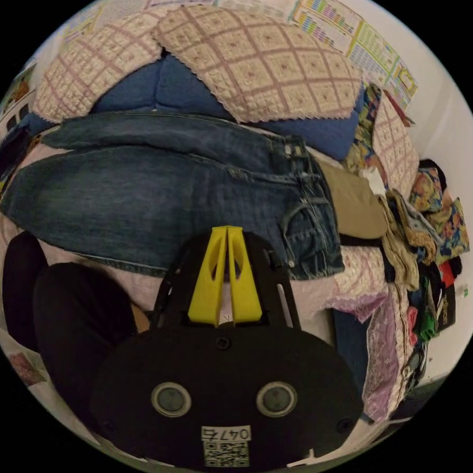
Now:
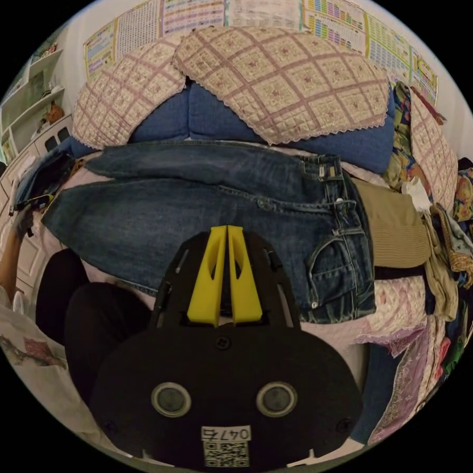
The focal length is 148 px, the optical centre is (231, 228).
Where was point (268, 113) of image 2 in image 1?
[240, 91]
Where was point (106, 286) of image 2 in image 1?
[71, 266]
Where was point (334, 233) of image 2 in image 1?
[302, 201]
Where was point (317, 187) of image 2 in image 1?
[283, 163]
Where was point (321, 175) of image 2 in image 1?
[287, 152]
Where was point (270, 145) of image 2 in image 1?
[238, 122]
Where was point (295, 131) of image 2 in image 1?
[264, 111]
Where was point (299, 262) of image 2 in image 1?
[274, 225]
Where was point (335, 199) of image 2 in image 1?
[301, 173]
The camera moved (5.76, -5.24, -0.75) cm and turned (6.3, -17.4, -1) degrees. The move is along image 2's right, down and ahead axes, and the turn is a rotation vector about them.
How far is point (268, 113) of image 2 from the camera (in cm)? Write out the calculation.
Match in image 1: (240, 91)
Lens distortion: too large to triangulate
Estimated depth: about 63.6 cm
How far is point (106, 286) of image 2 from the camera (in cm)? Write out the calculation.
Match in image 1: (71, 266)
Lens distortion: too large to triangulate
Estimated depth: about 29.9 cm
